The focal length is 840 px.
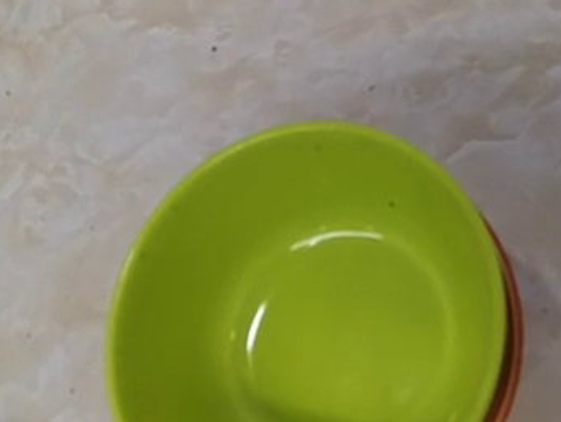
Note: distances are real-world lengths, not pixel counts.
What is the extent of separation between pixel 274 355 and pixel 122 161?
0.118 meters

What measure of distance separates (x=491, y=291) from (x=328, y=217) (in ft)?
0.249

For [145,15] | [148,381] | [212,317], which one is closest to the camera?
[148,381]

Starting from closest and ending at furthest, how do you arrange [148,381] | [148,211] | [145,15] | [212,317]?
[148,381]
[212,317]
[148,211]
[145,15]

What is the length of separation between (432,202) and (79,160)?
6.80 inches

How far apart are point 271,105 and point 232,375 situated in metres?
0.112

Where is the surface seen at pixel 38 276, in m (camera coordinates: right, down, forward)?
(-0.098, 0.027, 0.331)

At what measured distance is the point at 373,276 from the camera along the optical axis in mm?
254

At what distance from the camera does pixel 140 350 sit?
239 mm

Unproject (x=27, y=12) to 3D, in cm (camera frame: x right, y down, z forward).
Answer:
(-12.0, -9.3, 37.8)

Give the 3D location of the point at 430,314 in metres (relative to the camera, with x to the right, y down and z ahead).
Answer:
(0.044, 0.030, 0.244)

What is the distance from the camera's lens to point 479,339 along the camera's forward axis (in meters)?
0.218

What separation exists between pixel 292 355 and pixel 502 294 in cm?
8.4

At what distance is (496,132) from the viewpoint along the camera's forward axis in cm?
29.1

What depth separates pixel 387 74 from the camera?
311 mm

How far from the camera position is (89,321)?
1.043ft

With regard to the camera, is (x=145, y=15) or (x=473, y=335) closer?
(x=473, y=335)

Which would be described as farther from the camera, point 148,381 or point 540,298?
point 540,298

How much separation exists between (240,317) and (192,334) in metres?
0.017

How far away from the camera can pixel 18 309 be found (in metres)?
0.329

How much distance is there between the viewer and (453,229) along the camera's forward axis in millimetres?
221

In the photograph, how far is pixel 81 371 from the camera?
312mm

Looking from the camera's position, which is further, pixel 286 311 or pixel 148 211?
pixel 148 211
